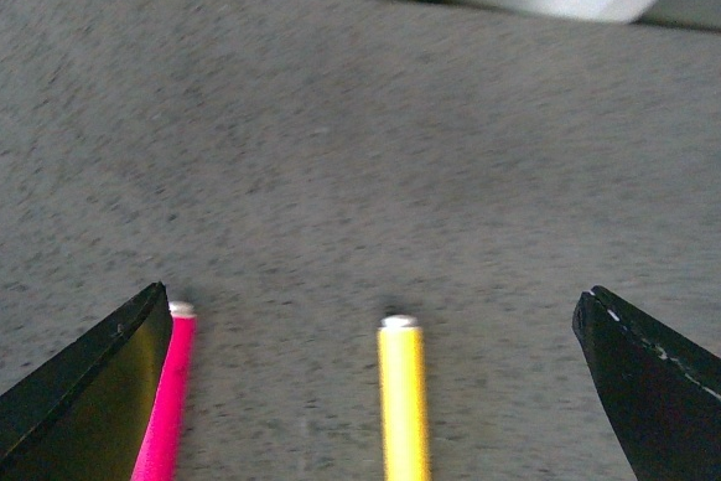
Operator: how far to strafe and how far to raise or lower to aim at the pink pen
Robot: 0.074 m to the left and 0.114 m down.
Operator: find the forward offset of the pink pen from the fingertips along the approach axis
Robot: 0.036 m or so.
